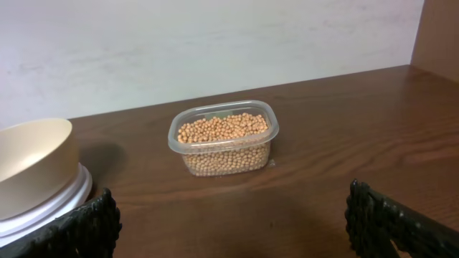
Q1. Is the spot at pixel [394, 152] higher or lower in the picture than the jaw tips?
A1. Higher.

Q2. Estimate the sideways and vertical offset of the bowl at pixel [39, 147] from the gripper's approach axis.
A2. Left: 30.5 centimeters, then down: 11.3 centimeters.

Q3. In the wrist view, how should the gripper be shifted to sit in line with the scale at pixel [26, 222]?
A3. Left: 24.7 centimeters, then down: 15.2 centimeters.

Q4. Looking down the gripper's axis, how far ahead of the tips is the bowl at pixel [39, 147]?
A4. 25.0 centimeters.

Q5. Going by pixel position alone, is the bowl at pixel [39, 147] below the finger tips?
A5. No.

